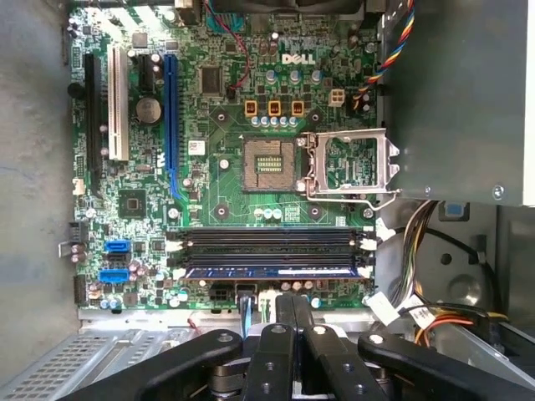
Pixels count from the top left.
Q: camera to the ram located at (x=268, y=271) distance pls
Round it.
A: approximately 10 inches
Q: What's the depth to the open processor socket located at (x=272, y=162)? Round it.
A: approximately 10 inches
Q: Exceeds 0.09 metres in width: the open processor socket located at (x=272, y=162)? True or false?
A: false
